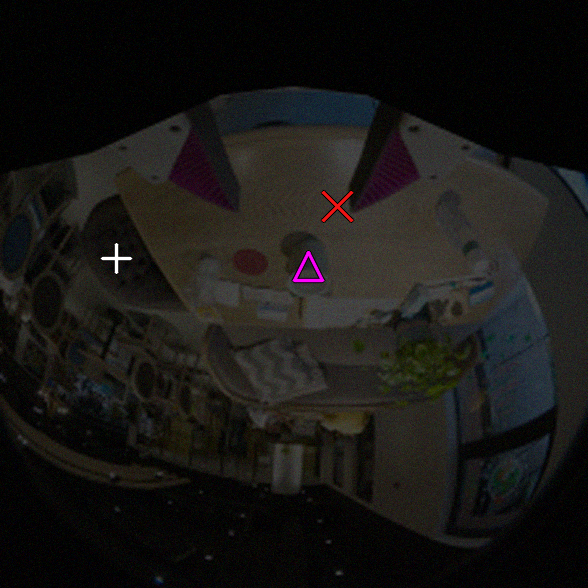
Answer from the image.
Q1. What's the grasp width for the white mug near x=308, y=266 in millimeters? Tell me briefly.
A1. Close to 78 mm.

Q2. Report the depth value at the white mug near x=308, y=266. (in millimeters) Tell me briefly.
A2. Maybe 435 mm.

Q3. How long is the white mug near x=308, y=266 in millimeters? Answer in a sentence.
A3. It's about 124 mm long.

